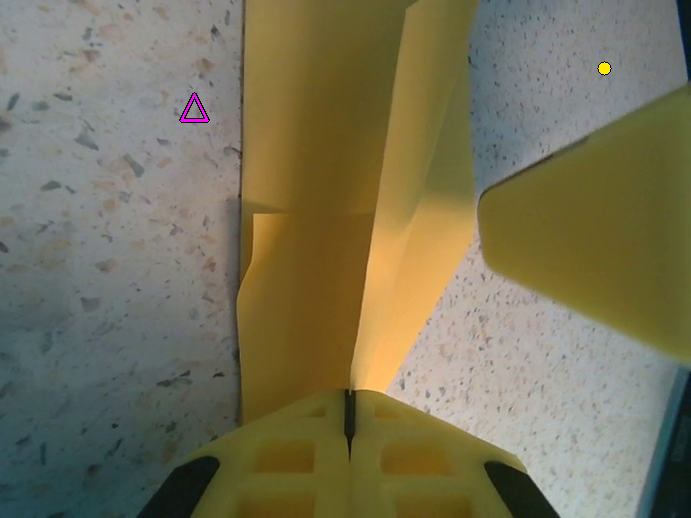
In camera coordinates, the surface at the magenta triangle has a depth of nine centimetres.
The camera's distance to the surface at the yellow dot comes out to twenty-six centimetres.
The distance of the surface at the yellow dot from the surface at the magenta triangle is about twenty-seven centimetres.
